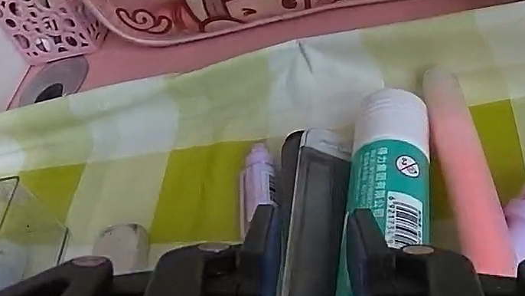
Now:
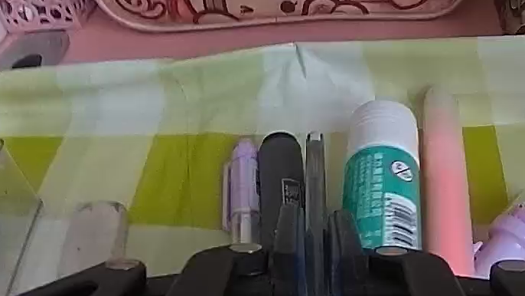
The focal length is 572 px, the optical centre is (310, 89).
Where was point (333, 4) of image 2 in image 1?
out of view
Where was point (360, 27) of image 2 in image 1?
[366, 13]
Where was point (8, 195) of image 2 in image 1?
[32, 228]
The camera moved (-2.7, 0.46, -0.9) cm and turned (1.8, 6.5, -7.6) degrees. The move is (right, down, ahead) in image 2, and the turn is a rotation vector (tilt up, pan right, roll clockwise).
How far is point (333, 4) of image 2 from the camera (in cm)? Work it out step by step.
Same point in image 1: out of view, so can't triangulate
Depth by eye ≈ 30.3 cm
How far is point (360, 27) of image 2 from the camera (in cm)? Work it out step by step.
Same point in image 1: (366, 13)
Lens distortion: small
Corrected for the turn = (366, 13) rotated by (-1.8, -6.5, 7.6) degrees = (309, 35)
Shift in x = 309 − 360 = -51 px
Pixels from centre = 309 − 310 = -1 px
Depth = (focal length × move right − pixels from centre × move ahead) ÷ shift = (572 × (-2.7) − (-1) × (-0.9)) ÷ (-51) = (-1544.4 − 0.9) ÷ (-51) = -1545.3 ÷ (-51) = 30.3 cm
